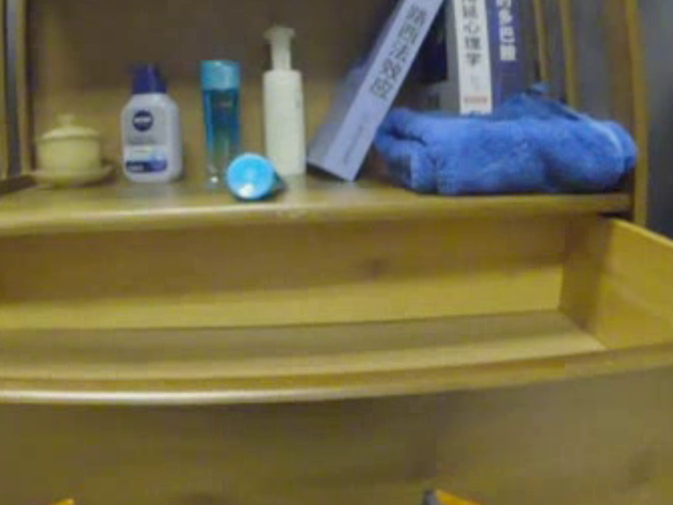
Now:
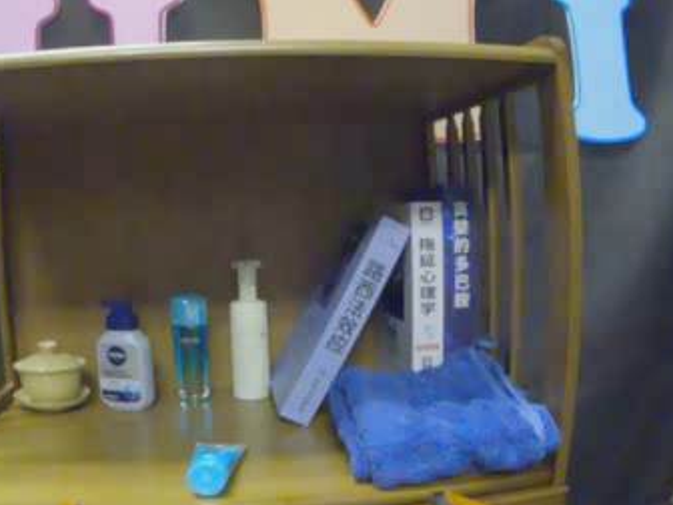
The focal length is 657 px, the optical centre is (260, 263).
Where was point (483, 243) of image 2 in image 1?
[526, 6]
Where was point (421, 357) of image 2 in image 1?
[469, 108]
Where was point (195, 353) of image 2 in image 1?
[226, 120]
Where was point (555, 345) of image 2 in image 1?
[615, 55]
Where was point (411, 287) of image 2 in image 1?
[455, 38]
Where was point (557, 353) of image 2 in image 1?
[619, 63]
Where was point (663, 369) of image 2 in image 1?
out of view
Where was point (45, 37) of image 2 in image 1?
out of view
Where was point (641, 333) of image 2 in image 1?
out of view
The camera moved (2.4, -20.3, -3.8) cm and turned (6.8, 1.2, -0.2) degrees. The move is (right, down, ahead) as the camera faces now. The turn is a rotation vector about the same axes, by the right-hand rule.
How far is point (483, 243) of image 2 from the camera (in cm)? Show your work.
Same point in image 1: (526, 6)
Lens distortion: too large to triangulate
Depth by eye ≈ 64.2 cm
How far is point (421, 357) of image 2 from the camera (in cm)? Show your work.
Same point in image 1: (469, 108)
Lens distortion: too large to triangulate
Depth by eye ≈ 65.5 cm
